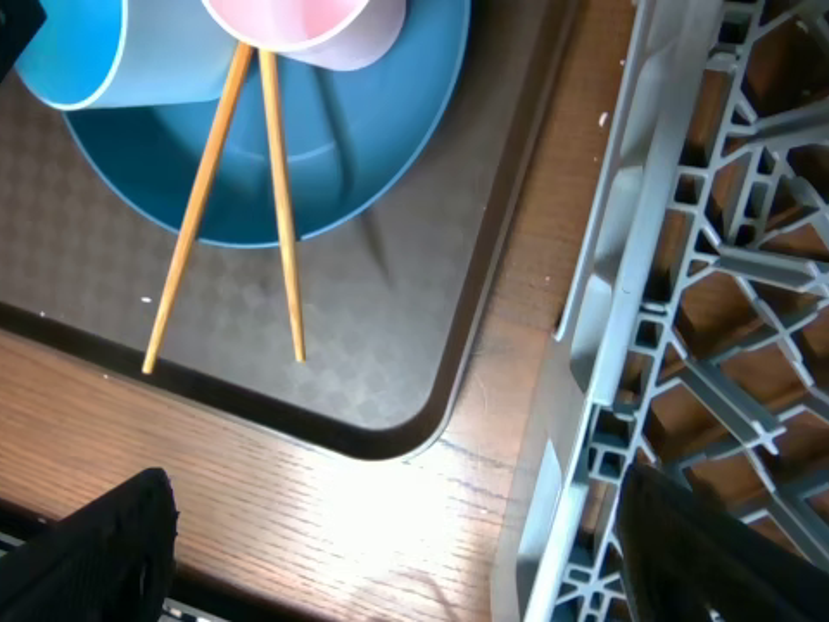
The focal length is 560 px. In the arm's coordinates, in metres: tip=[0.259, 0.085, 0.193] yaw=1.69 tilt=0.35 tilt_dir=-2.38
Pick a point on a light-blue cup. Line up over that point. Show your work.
Light-blue cup: pixel (121, 52)
Where the gripper would land: (469, 320)
Gap right in the image ≈ -0.121 m
Gap up in the image ≈ 0.110 m
Image right, in the arm's axes = (cos(yaw), sin(yaw)) = (cos(1.69), sin(1.69)) = (-0.119, 0.993)
Image up, in the arm's axes = (-sin(yaw), cos(yaw)) = (-0.993, -0.119)
Move = gap right * image right + gap up * image up = -0.121 * (-0.119, 0.993) + 0.110 * (-0.993, -0.119) = (-0.095, -0.133) m
Goal = tip + move = (0.259, 0.085) + (-0.095, -0.133) = (0.164, -0.048) m
Length of the move = sqrt((-0.095)^2 + (-0.133)^2) = 0.163 m
Lined up to begin with (within 0.02 m)? 0.163 >= 0.02, so no
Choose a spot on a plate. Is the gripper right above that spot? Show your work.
Plate: pixel (363, 113)
Where the gripper would land: (469, 320)
Gap right in the image ≈ -0.055 m
Gap up in the image ≈ 0.103 m
Image right, in the arm's axes = (cos(yaw), sin(yaw)) = (cos(1.69), sin(1.69)) = (-0.119, 0.993)
Image up, in the arm's axes = (-sin(yaw), cos(yaw)) = (-0.993, -0.119)
Move = gap right * image right + gap up * image up = -0.055 * (-0.119, 0.993) + 0.103 * (-0.993, -0.119) = (-0.096, -0.067) m
Goal = tip + move = (0.259, 0.085) + (-0.096, -0.067) = (0.163, 0.018) m
Length of the move = sqrt((-0.096)^2 + (-0.067)^2) = 0.117 m
Lined up (within 0.02 m)? 0.117 >= 0.02, so no
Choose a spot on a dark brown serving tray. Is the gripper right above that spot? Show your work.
Dark brown serving tray: pixel (11, 242)
Where the gripper would land: (469, 320)
Gap right in the image ≈ -0.284 m
Gap up in the image ≈ 0.037 m
Image right, in the arm's axes = (cos(yaw), sin(yaw)) = (cos(1.69), sin(1.69)) = (-0.119, 0.993)
Image up, in the arm's axes = (-sin(yaw), cos(yaw)) = (-0.993, -0.119)
Move = gap right * image right + gap up * image up = -0.284 * (-0.119, 0.993) + 0.037 * (-0.993, -0.119) = (-0.003, -0.286) m
Goal = tip + move = (0.259, 0.085) + (-0.003, -0.286) = (0.256, -0.201) m
Length of the move = sqrt((-0.003)^2 + (-0.286)^2) = 0.286 m
Lined up (within 0.02 m)? 0.286 >= 0.02, so no
